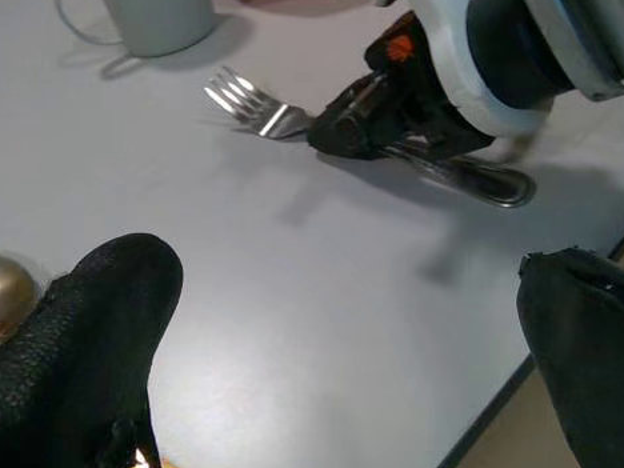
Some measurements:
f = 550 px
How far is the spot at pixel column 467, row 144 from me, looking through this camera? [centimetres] Roughly 21.4 cm
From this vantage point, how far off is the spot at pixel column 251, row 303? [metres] Roughly 0.235 m
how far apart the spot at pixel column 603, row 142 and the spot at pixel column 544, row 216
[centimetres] Roughly 5.7 cm
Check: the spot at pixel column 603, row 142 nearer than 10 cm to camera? No
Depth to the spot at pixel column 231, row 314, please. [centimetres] Roughly 23.3 cm
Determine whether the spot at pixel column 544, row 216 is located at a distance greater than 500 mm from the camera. No
